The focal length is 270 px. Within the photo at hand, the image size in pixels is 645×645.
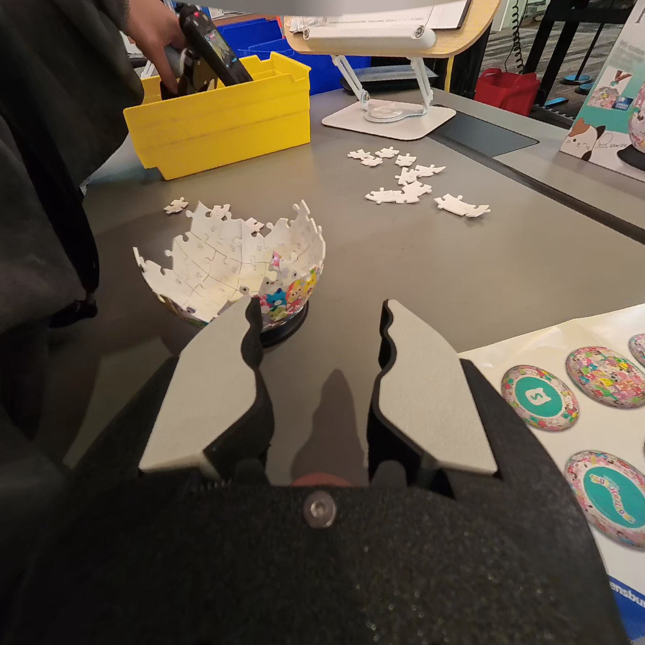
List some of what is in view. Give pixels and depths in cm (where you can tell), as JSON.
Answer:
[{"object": "grey tabletop", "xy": [455, 273], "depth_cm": 26.2}, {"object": "printed sheet", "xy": [523, 356], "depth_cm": 20.1}, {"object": "half-built puzzle ball", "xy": [236, 266], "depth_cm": 26.4}, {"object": "dark round stand", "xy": [290, 329]}]

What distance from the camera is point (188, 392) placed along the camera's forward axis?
3.00 inches

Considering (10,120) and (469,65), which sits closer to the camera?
(10,120)

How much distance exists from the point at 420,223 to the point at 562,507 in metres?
0.312

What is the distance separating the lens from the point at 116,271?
1.037 ft

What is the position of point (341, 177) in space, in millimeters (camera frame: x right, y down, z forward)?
(29, -219, 408)

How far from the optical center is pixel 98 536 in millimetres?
49

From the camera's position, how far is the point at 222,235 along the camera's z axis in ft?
0.835

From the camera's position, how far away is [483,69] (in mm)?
2937

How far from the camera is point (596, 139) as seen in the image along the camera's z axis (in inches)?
13.70

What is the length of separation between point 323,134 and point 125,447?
1.992ft

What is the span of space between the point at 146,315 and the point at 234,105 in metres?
0.361

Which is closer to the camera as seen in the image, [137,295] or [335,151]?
[137,295]

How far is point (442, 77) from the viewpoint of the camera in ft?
3.491

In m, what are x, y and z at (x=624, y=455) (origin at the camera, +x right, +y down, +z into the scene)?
(0.175, 0.077, 0.157)

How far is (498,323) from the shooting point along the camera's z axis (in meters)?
0.222

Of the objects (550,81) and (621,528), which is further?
(550,81)

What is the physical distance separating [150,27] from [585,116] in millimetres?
586
